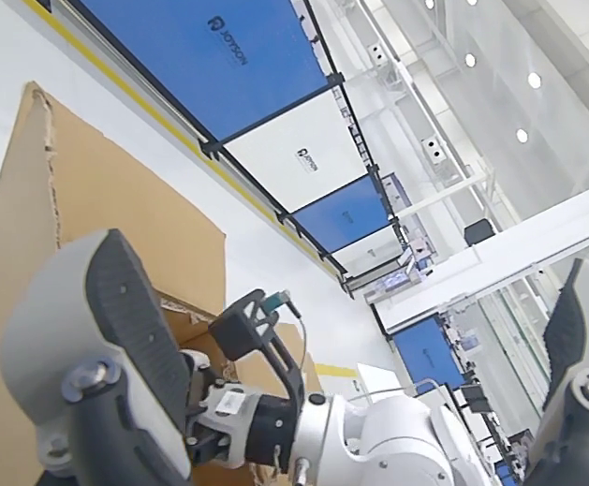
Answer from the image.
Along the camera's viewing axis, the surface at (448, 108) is 9.40 meters out.
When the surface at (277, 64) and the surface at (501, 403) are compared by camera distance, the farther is the surface at (501, 403).
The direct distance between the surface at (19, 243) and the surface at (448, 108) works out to 10.23 meters.
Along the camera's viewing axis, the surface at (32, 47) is 1.91 meters out.
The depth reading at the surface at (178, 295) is 0.49 meters.
